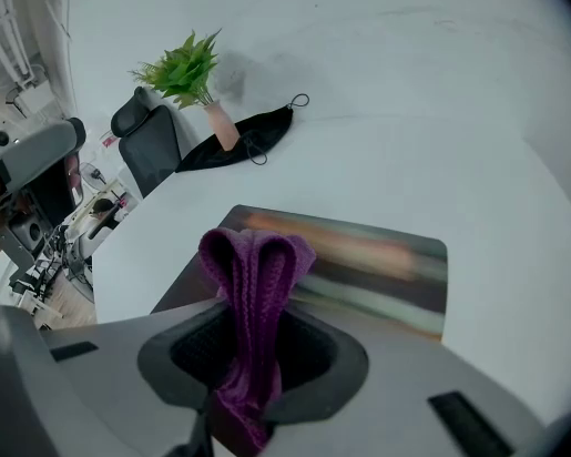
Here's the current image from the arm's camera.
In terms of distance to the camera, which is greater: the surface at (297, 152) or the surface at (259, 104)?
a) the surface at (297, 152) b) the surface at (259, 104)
b

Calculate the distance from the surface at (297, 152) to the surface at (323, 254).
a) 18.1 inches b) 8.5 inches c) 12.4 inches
b

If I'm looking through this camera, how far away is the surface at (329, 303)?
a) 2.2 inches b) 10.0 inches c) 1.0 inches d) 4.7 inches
d

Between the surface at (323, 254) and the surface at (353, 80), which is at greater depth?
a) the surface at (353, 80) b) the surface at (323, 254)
a

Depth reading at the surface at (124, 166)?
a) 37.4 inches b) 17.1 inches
a

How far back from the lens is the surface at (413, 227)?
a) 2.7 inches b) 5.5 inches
b

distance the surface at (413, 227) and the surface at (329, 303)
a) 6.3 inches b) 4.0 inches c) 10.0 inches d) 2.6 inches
b

